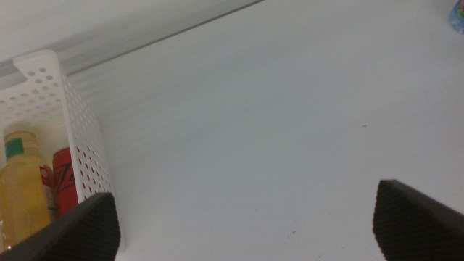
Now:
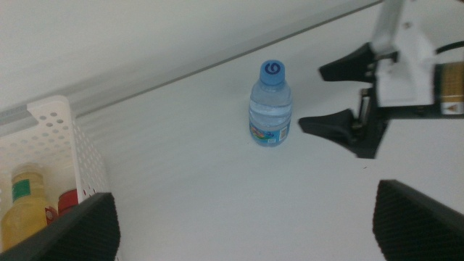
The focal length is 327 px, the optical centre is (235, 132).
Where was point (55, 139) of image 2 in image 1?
[46, 97]
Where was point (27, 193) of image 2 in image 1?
[20, 152]
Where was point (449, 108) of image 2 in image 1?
moved
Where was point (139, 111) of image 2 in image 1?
[132, 69]
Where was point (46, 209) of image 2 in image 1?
[40, 168]
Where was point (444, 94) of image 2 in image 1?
moved
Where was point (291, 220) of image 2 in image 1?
[287, 179]
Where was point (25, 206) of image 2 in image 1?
[18, 164]
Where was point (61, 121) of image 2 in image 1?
[51, 77]
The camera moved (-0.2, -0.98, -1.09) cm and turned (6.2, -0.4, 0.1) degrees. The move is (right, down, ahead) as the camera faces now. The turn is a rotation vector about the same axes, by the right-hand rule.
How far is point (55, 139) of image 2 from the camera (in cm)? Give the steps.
Match in image 1: (46, 97)
Lens distortion: small
Corrected for the turn = (46, 97) rotated by (-6.2, 0.4, -0.1) degrees = (50, 133)
Shift in y = 133 - 139 = -6 px, too small to triangulate
Estimated depth ≈ 49.7 cm
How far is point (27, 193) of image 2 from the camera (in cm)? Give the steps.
Match in image 1: (20, 152)
Lens distortion: small
Corrected for the turn = (20, 152) rotated by (-6.2, 0.4, -0.1) degrees = (21, 188)
Shift in x = 21 - 27 = -6 px, too small to triangulate
Estimated depth ≈ 47.5 cm
